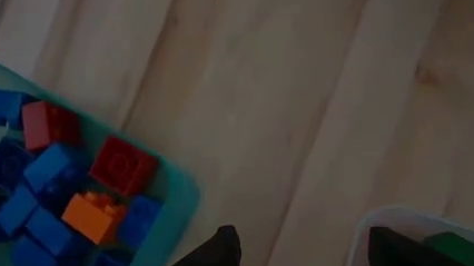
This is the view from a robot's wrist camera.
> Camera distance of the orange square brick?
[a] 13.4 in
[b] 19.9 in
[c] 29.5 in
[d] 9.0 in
[d]
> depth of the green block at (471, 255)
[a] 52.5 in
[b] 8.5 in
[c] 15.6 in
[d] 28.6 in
[b]
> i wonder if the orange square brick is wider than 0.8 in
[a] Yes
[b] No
[a]
